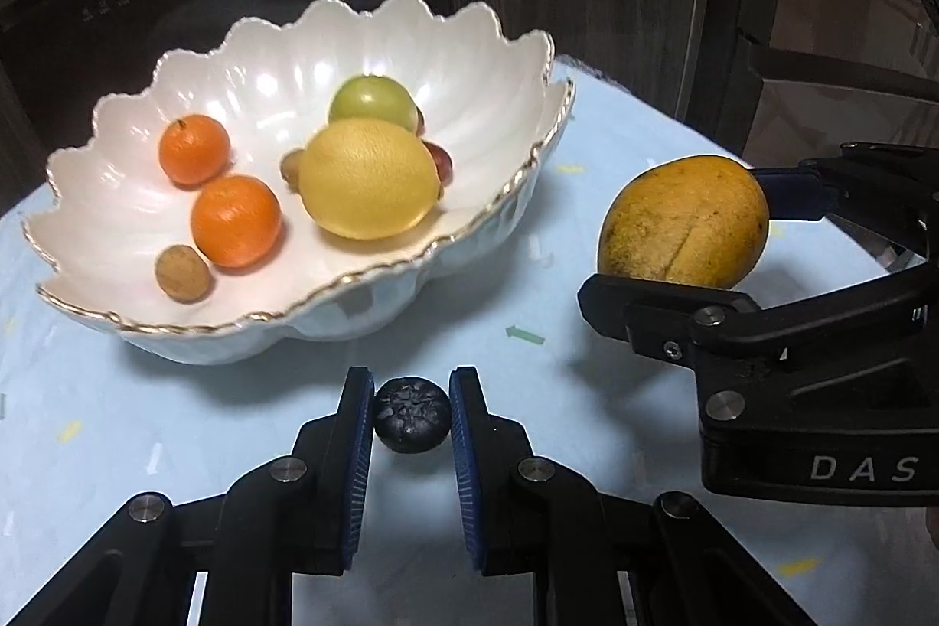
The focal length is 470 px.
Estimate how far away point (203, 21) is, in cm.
44.6
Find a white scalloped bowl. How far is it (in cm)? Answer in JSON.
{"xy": [482, 88], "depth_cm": 26.2}
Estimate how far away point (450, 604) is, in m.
0.12
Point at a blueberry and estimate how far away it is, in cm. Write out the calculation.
Position in the image: (409, 405)
Edge pixels: (412, 376), (412, 453)
Size in the image = 453 - 376 = 77 px
Real size ≈ 2.0 cm
Distance = focal length * real size / size in the image = 470 * 2.0 / 77 = 12.2 cm
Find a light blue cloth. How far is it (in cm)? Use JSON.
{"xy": [40, 423], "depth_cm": 17.2}
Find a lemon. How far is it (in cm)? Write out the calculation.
Position in the image: (367, 181)
Edge pixels: (298, 179), (438, 179)
Size in the image = 438 - 298 = 140 px
Real size ≈ 6.1 cm
Distance = focal length * real size / size in the image = 470 * 6.1 / 140 = 20.5 cm
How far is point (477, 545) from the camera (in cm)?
6.7
